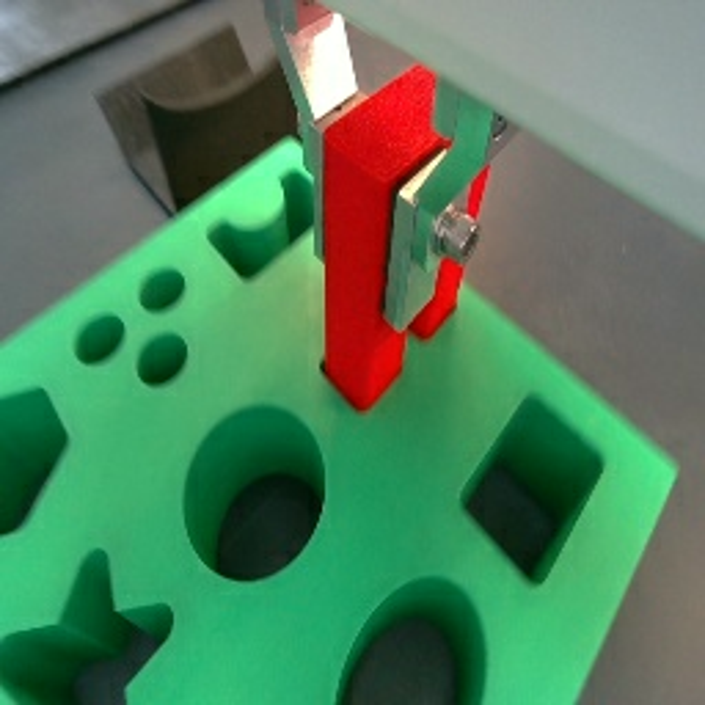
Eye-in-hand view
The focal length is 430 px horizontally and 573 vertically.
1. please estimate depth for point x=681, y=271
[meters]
about 0.28 meters
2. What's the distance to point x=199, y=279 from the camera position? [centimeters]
about 21 centimeters
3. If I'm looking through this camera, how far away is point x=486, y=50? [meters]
about 0.07 meters
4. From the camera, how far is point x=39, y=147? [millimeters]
about 343 millimeters
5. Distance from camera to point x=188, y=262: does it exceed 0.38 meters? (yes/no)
no
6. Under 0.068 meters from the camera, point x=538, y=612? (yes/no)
no
